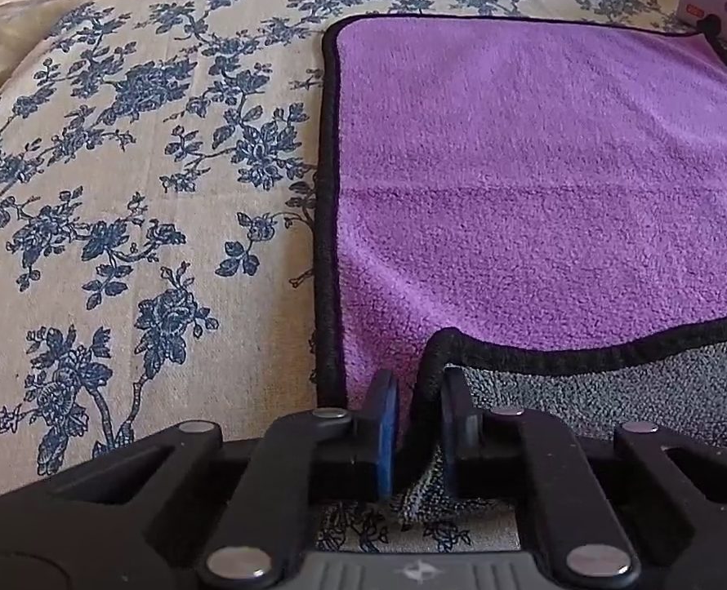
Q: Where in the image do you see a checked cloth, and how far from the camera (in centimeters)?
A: Checked cloth not visible
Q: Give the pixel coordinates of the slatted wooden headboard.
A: No slatted wooden headboard in this image
Q: What's the depth of the blue-flowered sheet at (107, 184) in this frame?
A: 26.0cm
